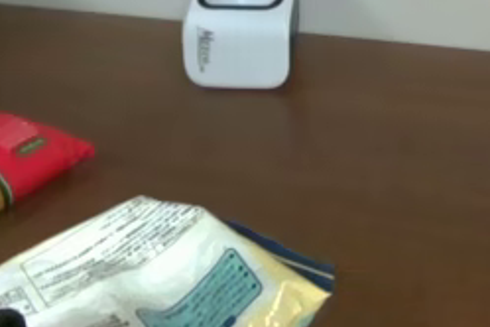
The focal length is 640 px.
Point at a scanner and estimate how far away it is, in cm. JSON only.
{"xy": [243, 16], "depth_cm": 53.1}
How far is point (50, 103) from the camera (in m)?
0.531
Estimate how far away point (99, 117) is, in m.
0.510
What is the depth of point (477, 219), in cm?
39.6
